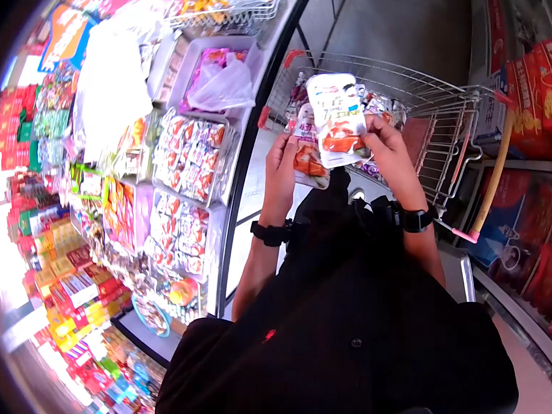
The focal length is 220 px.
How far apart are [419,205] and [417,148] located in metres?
0.516

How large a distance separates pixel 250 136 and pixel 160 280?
0.812 meters

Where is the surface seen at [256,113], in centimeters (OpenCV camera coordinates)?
(-8.0, -32.8, 73.4)

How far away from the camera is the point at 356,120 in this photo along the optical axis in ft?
0.983

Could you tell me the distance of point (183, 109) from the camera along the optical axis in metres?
0.685

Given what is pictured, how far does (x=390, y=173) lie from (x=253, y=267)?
26.5cm

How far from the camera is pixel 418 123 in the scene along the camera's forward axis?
683 millimetres

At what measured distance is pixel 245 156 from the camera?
79.1 cm

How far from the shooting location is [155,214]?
31.75 inches

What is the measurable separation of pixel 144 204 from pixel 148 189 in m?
0.063

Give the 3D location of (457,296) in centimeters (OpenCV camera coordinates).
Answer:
(84.2, 43.4, 72.2)

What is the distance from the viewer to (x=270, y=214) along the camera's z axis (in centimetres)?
36.3

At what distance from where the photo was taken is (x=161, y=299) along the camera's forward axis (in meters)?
0.878

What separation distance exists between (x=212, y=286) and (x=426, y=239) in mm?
905

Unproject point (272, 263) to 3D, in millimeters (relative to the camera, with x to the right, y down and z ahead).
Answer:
(-8, 100, 386)

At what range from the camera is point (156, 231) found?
2.678ft

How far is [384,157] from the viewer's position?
0.272 metres

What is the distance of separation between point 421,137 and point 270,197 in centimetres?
63.7
